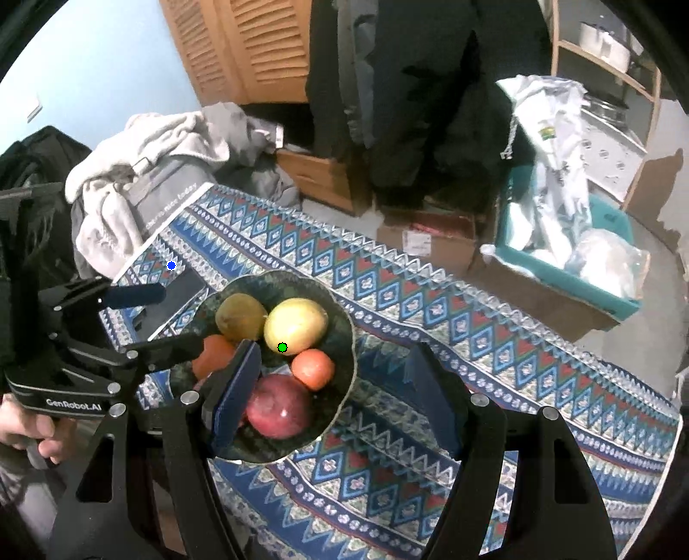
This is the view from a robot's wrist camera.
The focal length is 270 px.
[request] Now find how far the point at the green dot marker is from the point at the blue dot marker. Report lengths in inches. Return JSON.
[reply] {"estimate_in": 13.0}
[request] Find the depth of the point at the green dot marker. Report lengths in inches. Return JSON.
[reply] {"estimate_in": 11.3}
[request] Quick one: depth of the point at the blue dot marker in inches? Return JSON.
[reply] {"estimate_in": 18.0}
